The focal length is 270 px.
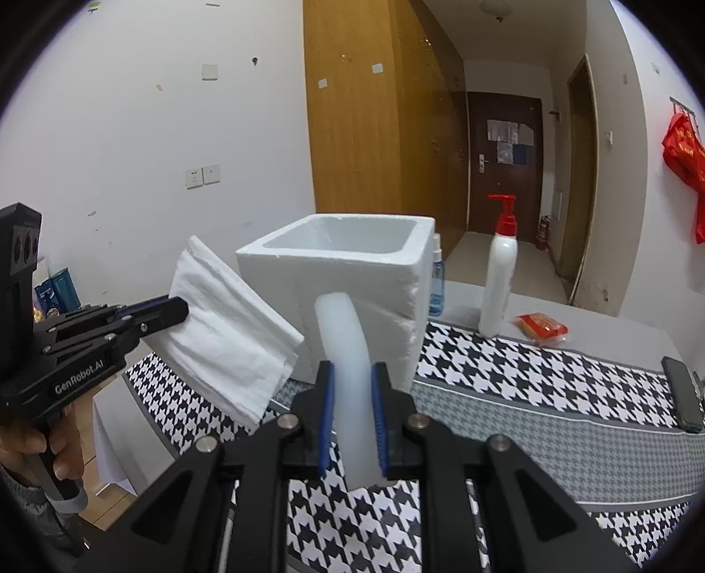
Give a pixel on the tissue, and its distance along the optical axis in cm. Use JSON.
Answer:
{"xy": [229, 326], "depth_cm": 18.2}

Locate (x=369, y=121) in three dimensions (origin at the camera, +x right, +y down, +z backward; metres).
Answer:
(0.089, -0.948, -1.211)

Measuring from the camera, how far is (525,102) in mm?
2226

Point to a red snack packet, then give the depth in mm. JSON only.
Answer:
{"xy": [542, 329], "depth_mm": 322}

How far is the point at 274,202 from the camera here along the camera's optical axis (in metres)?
1.354

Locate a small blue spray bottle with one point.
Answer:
[436,287]

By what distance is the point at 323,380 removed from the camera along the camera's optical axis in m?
0.101

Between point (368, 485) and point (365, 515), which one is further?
point (365, 515)

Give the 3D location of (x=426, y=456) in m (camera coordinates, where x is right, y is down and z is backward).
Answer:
(0.020, 0.042, -0.062)

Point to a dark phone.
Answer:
[683,392]

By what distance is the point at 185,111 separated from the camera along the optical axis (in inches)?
29.93

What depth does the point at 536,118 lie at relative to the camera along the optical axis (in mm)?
2262

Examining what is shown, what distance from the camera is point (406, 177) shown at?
1355 mm

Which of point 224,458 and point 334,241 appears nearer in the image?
point 224,458

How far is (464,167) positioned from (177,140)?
124.36 inches

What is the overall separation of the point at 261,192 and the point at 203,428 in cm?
127.1

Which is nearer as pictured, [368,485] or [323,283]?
[368,485]

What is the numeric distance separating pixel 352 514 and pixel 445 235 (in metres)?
2.542

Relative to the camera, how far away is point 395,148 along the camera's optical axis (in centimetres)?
122.4

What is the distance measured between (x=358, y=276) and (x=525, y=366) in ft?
0.844

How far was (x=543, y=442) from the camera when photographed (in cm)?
19.4

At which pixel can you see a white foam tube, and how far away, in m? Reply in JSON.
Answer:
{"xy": [348, 353], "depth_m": 0.124}
